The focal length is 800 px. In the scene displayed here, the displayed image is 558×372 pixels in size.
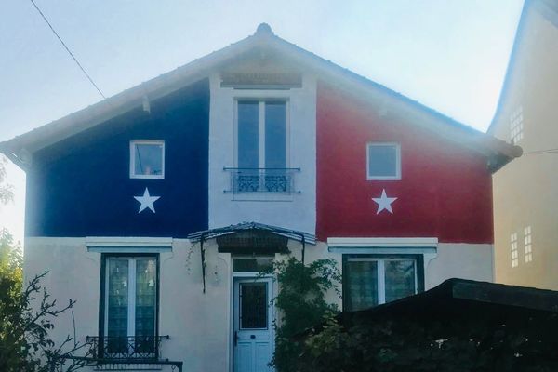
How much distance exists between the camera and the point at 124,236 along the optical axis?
14.4m

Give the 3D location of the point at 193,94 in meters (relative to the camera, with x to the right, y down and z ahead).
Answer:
(-1.58, -1.70, 14.91)

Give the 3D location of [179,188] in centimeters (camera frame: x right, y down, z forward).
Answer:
(-180, 4, 1455)

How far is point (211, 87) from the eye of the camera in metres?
14.9

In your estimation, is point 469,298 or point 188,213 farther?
point 188,213

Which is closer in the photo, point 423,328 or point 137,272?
point 423,328

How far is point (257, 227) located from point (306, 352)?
5.85m

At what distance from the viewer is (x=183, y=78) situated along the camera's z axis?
14.6 m

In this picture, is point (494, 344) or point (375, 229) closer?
point (494, 344)

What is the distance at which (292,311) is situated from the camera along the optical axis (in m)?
13.7

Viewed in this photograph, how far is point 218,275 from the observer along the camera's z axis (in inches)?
563

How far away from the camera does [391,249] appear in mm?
14492

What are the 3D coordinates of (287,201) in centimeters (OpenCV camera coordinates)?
(16, 28, 1455)

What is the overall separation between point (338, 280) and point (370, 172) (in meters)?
2.10

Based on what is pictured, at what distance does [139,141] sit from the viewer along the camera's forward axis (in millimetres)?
14750

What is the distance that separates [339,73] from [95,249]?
5.42 m

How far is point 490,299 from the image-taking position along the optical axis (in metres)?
7.15

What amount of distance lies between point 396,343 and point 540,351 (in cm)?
132

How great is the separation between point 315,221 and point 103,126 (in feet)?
13.9

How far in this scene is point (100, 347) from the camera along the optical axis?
14.1 m

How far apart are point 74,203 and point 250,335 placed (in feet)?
13.0
